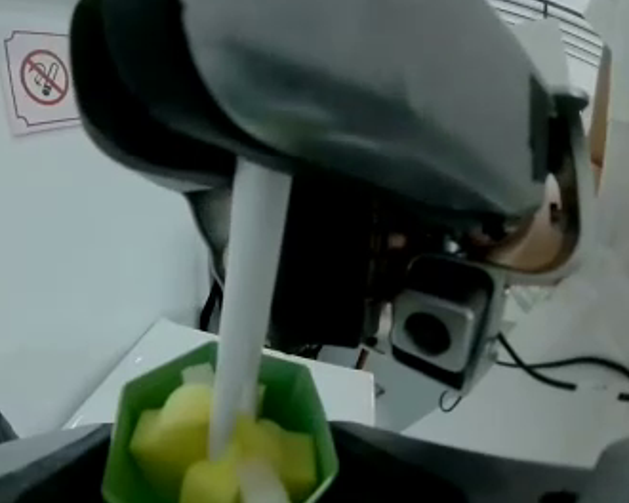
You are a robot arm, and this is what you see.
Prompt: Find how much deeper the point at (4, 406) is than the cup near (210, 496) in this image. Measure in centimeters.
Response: 12.0

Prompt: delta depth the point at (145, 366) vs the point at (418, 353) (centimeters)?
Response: 24.1

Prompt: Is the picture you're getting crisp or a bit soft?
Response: A bit soft and blurry

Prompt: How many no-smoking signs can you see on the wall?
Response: One

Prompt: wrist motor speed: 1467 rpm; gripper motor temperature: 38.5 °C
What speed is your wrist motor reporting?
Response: 1467 rpm

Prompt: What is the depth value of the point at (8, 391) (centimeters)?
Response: 17.6

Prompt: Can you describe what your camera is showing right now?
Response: A green hexagonal container of yellow chunks with a pale stick standing in it is in front of grey and black robotic hardware, in a white-walled room with a no-smoking sign.

